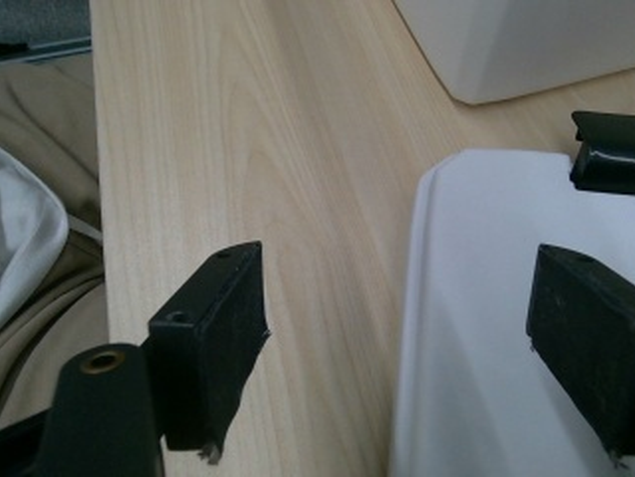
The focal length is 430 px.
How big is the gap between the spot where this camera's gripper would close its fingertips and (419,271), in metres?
0.046

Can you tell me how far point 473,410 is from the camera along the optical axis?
12.3 cm

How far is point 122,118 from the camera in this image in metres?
0.223

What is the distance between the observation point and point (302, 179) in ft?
0.647

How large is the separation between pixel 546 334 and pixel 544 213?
7.5cm

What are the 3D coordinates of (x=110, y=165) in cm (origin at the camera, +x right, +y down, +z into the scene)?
(-9.6, -3.4, 21.0)

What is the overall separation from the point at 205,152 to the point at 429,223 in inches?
4.50

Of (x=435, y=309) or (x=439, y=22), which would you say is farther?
(x=439, y=22)

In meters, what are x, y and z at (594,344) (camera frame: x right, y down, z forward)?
(0.049, 0.019, 0.072)

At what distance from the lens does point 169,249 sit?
0.188 meters

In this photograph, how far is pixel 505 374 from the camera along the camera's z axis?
127mm

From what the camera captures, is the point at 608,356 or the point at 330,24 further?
the point at 330,24

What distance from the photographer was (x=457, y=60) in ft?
0.609

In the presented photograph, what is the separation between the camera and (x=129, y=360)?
6.8cm

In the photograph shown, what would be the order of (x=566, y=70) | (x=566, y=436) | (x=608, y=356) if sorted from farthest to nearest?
(x=566, y=70) > (x=566, y=436) > (x=608, y=356)

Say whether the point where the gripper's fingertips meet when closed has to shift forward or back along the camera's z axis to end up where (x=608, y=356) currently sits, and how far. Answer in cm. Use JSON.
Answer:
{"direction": "back", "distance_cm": 4.2}

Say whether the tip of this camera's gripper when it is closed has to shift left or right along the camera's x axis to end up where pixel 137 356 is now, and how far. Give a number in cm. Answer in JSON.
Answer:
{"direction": "left", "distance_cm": 4.6}

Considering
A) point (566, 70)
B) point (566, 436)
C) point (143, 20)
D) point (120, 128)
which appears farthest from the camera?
point (143, 20)

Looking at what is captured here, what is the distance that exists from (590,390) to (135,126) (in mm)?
218

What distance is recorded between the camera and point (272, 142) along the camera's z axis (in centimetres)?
20.8

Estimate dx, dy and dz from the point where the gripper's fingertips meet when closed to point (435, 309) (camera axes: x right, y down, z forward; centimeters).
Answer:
(2.0, 1.7, 2.7)

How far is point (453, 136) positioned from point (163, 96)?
0.147 meters

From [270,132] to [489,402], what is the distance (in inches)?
5.96

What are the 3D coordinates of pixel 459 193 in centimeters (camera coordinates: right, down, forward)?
(5.3, -1.7, 15.6)

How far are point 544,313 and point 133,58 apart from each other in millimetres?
240

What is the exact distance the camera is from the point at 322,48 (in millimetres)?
233

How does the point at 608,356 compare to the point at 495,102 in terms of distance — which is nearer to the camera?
the point at 608,356
